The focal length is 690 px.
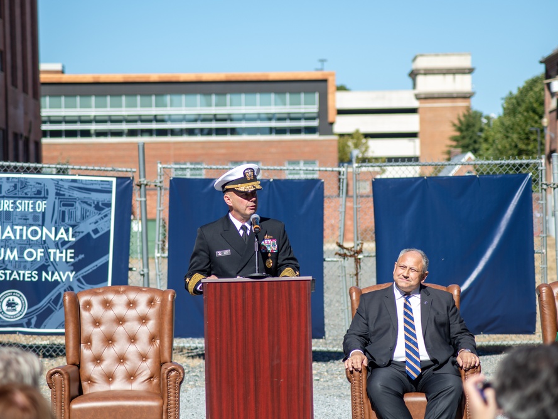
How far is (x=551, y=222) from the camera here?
84.8 ft

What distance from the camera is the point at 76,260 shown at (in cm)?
758

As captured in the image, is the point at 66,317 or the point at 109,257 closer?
the point at 66,317

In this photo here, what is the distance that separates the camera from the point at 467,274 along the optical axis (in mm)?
7730

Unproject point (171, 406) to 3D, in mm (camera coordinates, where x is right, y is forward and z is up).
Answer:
(-779, 4941, -1417)

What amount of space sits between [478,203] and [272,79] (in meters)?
42.6

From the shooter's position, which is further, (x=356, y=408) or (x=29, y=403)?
(x=356, y=408)

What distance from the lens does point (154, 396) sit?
16.6ft

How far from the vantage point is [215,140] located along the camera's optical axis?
49.3 meters

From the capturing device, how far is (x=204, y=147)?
49411 millimetres

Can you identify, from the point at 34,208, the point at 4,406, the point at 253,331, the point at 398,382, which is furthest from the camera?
the point at 34,208

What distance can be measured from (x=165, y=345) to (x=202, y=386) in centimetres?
193

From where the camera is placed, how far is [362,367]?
493 centimetres

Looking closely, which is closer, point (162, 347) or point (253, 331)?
point (253, 331)

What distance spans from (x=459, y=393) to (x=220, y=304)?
1.89m

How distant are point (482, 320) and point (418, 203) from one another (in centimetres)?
152

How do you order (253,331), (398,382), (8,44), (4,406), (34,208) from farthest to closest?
1. (8,44)
2. (34,208)
3. (398,382)
4. (253,331)
5. (4,406)

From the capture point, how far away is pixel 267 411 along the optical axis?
415 cm

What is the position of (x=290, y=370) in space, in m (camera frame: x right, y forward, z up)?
(0.07, 4.16, -0.98)

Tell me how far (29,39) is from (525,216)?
104ft

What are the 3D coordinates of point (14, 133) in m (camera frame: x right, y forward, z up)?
(-12.29, 31.75, 3.52)

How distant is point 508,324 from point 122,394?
464 centimetres

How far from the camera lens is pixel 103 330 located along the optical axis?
5532 mm
